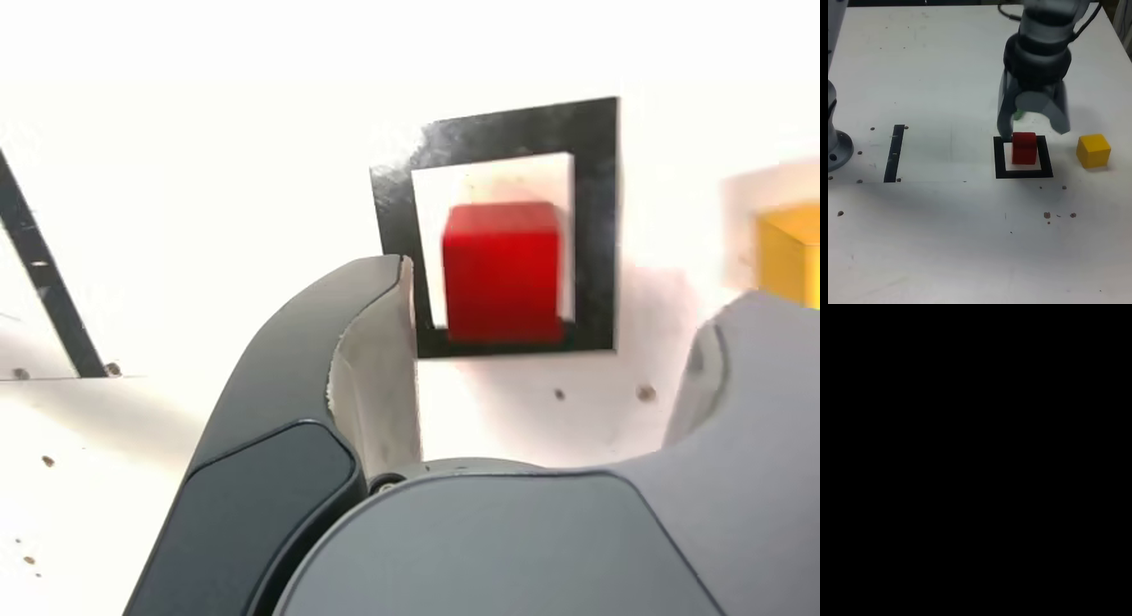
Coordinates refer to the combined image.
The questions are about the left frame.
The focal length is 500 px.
**Is the gap between the camera and the red cube at column 502, row 269 smaller than 9 cm?**
Nope.

**So how far is the red cube at column 502, row 269 from the surface at column 202, row 38? (in cm) Digits only.**
14.7

**Which is the more distant of the surface at column 191, row 436 and the surface at column 566, row 226?**
surface at column 191, row 436

